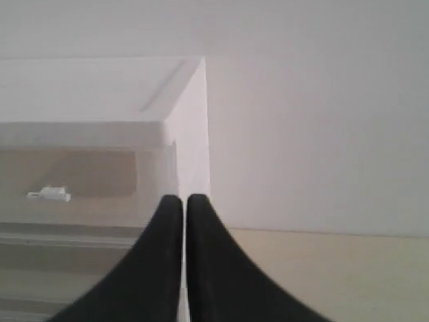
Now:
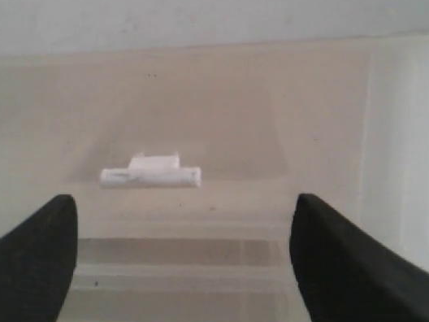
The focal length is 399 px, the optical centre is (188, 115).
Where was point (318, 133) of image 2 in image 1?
[125, 180]
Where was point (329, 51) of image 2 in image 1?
[117, 150]
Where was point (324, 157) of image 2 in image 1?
[129, 190]
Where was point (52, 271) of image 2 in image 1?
on the gripper
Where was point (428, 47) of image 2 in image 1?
[151, 152]
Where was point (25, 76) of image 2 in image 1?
out of view
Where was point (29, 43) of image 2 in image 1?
[0, 141]
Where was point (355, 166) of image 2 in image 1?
[141, 195]
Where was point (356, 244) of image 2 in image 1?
on the gripper
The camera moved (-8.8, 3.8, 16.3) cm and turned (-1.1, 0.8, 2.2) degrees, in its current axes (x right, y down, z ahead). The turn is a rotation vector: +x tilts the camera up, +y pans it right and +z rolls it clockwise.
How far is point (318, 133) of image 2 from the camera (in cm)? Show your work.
Match in image 1: (125, 180)
Lens distortion: small
Corrected for the turn = (125, 180) rotated by (1.1, -0.8, -2.2) degrees = (122, 175)
Parallax in x = 122 - 318 = -196 px
Pixels from centre = 122 - 188 = -66 px
Depth = (focal length · move right - pixels from centre · move ahead) / parallax = (399 · (-8.8) - (-66) · 16.3) / (-196) = (-3511.2 - (-1075.8)) / (-196) = -2435.4 / (-196) = 12.4 cm
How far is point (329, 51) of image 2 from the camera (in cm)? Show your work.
Match in image 1: (117, 150)
Lens distortion: small
Corrected for the turn = (117, 150) rotated by (1.1, -0.8, -2.2) degrees = (113, 145)
Parallax in x = 113 - 329 = -216 px
Pixels from centre = 113 - 188 = -75 px
Depth = (focal length · move right - pixels from centre · move ahead) / parallax = (399 · (-8.8) - (-75) · 16.3) / (-216) = (-3511.2 - (-1222.5)) / (-216) = -2288.7 / (-216) = 10.6 cm
